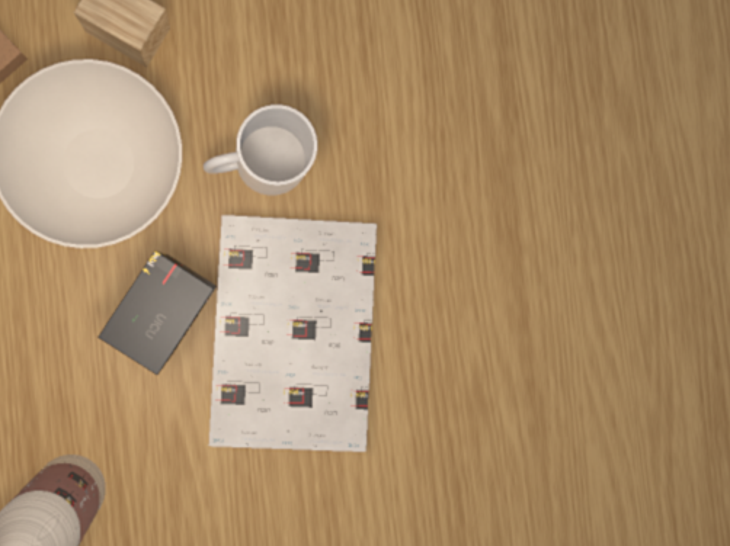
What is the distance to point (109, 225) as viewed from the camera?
856mm

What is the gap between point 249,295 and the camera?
0.875 metres

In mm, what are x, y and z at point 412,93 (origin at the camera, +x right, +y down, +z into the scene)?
(54, -206, 937)

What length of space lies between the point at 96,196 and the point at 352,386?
35.0 centimetres

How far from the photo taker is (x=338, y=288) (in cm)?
89.1

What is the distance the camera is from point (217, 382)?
87.0cm

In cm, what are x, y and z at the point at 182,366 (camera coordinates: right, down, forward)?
(-20.2, 10.4, 89.5)

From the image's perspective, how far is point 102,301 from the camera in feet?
2.890

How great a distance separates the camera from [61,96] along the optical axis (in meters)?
0.843

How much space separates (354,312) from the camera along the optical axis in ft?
2.933

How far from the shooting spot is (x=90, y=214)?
2.845 ft

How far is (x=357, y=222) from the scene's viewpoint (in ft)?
3.040

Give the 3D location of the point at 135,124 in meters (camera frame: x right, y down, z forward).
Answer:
(-0.251, -0.164, 0.873)
